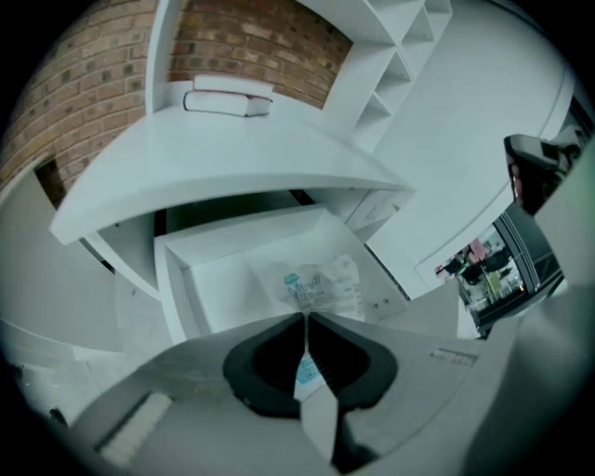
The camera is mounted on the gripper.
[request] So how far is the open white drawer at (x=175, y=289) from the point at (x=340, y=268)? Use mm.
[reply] The distance is about 196 mm.
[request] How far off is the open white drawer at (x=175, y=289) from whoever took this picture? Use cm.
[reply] The camera is 13.5 cm from the open white drawer at (x=175, y=289).
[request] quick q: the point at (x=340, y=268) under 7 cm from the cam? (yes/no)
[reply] no
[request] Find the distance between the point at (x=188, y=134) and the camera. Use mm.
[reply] Its depth is about 108 mm.
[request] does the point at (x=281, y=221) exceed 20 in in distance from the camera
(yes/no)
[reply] no
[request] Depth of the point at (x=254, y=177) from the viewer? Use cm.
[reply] Approximately 9.3 cm.
